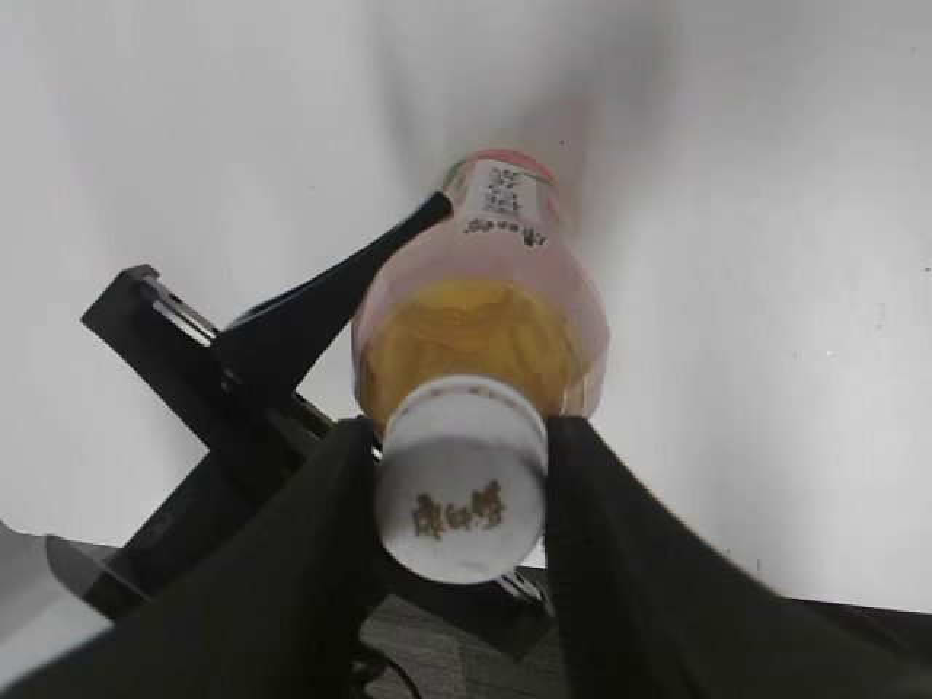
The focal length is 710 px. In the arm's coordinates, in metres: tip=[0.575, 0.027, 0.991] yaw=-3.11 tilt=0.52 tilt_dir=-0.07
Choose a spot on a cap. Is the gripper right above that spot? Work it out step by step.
Cap: at (462, 500)
Where the gripper would land: (462, 473)
Offset right in the image ≈ 0.004 m
Offset up in the image ≈ 0.002 m
Image right, in the arm's axes = (cos(yaw), sin(yaw)) = (cos(-3.11), sin(-3.11)) = (-1.000, -0.032)
Image up, in the arm's axes = (-sin(yaw), cos(yaw)) = (0.032, -1.000)
Move = offset right × image right + offset up × image up = 0.004 × (-1.000, -0.032) + 0.002 × (0.032, -1.000) = (-0.004, -0.002) m
Goal = tip + move = (0.575, 0.027) + (-0.004, -0.002) = (0.571, 0.025) m
Distance to move = √((-0.004)² + (-0.002)²) = 0.004 m
Lined up (within 0.02 m)? 0.004 < 0.02, so yes
